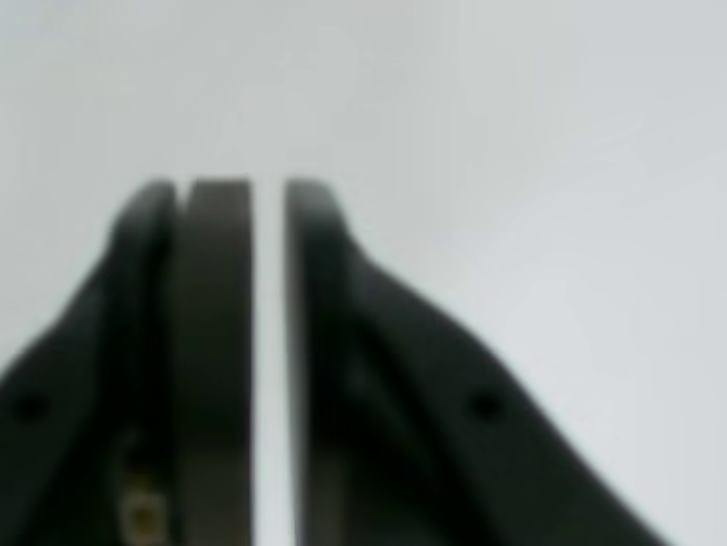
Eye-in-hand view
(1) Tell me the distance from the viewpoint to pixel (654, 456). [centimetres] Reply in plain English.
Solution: The depth is 24.4 centimeters.
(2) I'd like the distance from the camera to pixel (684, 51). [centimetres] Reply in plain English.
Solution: Approximately 25.3 centimeters.
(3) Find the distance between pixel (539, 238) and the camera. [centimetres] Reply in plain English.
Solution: It's 23.7 centimeters away.
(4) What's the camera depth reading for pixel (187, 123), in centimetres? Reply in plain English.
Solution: Looks like 21.0 centimeters.
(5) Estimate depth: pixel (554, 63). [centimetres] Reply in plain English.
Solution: Maybe 24.1 centimeters.
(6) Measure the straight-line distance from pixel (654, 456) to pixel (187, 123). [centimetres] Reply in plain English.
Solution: That's roughly 13.0 centimeters.
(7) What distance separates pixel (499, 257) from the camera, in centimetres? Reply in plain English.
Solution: Estimated at 23.4 centimeters.
